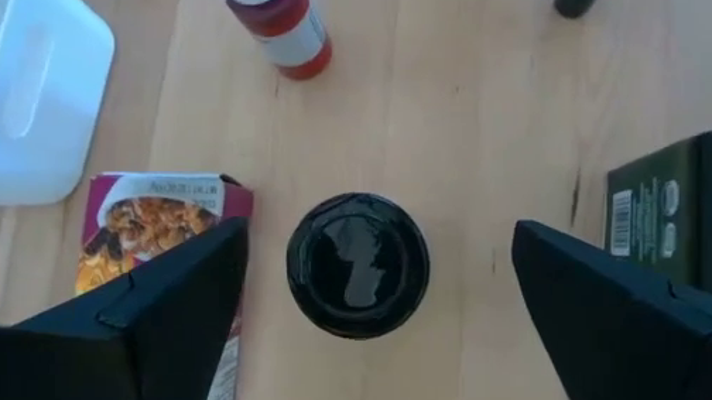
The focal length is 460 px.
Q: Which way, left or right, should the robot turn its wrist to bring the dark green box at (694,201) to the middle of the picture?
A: Right.
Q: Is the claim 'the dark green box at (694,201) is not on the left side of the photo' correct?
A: Yes.
